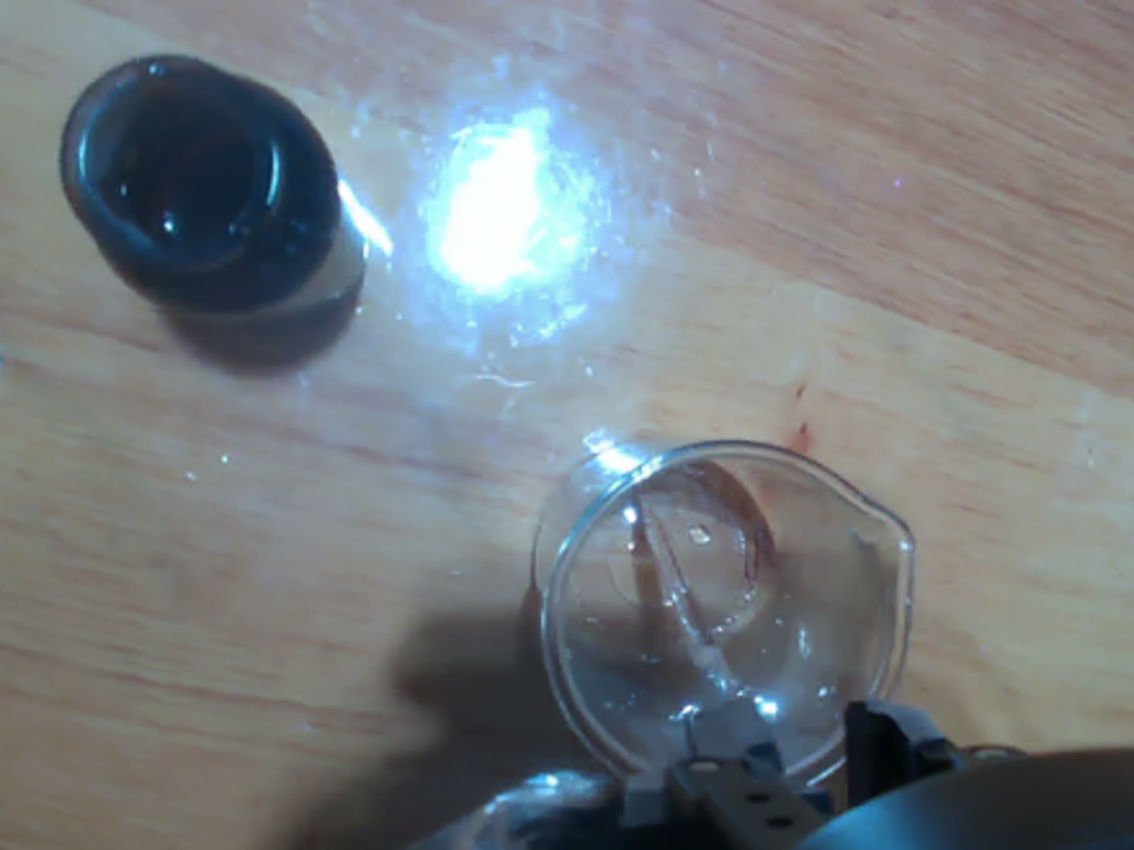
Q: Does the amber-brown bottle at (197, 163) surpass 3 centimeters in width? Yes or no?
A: Yes.
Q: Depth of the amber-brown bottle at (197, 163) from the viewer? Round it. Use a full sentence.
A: The image puts the amber-brown bottle at (197, 163) at a depth of 24 centimeters.
